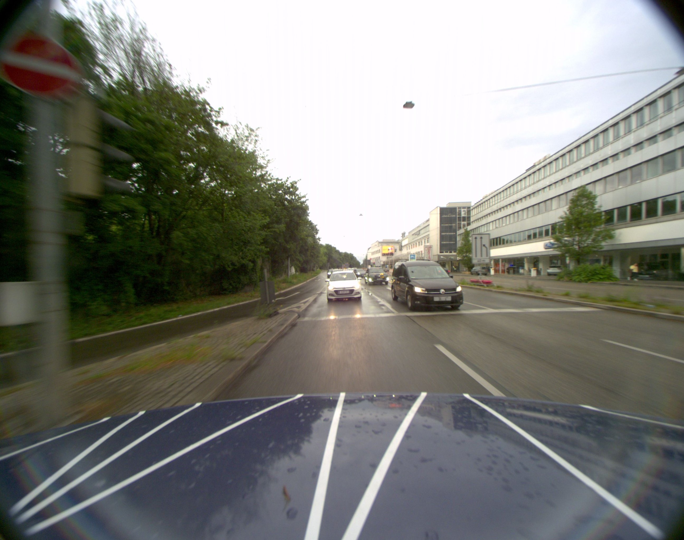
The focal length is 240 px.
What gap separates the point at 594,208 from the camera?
23524 millimetres

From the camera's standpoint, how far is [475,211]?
66524 mm

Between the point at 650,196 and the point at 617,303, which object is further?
the point at 650,196

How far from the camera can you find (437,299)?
815cm

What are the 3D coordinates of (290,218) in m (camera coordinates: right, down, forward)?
(-4.78, -4.85, 21.73)

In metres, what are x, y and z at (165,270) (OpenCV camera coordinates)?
(-9.40, -0.14, 12.73)

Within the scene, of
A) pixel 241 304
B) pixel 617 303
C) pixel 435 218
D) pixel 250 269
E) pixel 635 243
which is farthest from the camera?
pixel 435 218

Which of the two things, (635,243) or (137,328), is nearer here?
(137,328)

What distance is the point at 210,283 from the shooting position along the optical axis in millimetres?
17400

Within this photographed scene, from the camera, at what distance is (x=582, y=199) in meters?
24.2

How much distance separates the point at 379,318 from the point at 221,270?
511 inches

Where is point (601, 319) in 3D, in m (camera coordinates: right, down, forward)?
(7.36, 1.33, 6.84)

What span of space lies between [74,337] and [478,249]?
19685 mm

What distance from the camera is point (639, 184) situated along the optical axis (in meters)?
21.6

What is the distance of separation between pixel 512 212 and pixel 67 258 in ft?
171

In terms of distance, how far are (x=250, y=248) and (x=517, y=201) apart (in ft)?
170

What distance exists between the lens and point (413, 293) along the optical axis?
29.3ft

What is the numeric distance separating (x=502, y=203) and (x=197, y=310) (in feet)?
199

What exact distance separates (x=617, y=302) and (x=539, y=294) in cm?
322

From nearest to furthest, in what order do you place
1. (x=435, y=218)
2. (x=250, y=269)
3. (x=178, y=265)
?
(x=178, y=265)
(x=250, y=269)
(x=435, y=218)

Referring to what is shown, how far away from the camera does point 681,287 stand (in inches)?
625

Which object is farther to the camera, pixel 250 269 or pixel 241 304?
pixel 250 269

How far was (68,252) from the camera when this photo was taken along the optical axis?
746 cm
